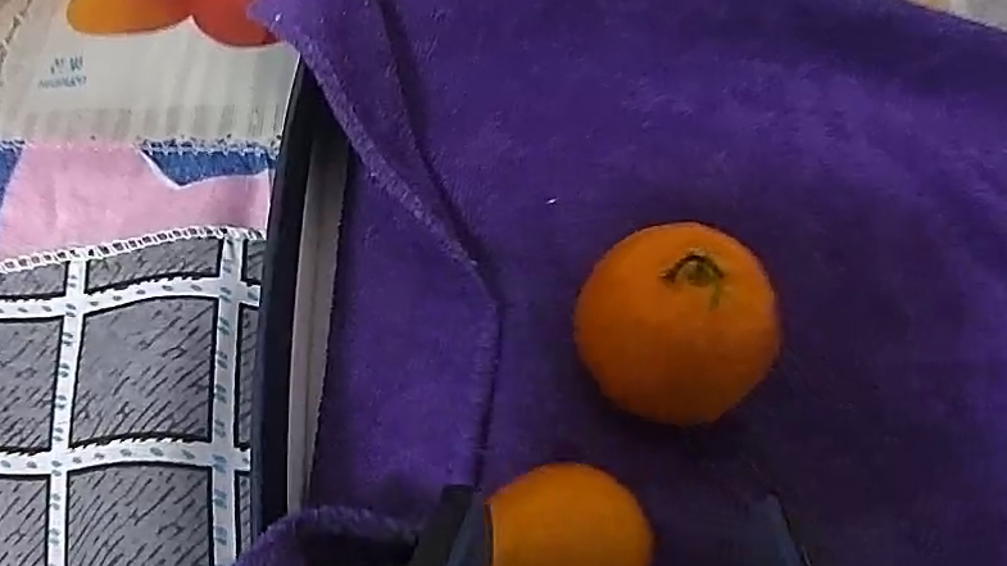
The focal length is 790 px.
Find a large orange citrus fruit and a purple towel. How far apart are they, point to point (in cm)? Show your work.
Large orange citrus fruit: pixel (676, 316), depth ≈ 15.4 cm
Purple towel: pixel (534, 96), depth ≈ 21.2 cm
Offset across the image ≈ 6.9 cm
Depth offset = 21.2 - 15.4 = 5.8 cm
Total distance = √(offset across the image² + depth offset²) = √(6.9² + 5.8²) = 9.0 cm
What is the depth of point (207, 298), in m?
0.161
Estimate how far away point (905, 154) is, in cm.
24.4
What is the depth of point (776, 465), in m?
0.183
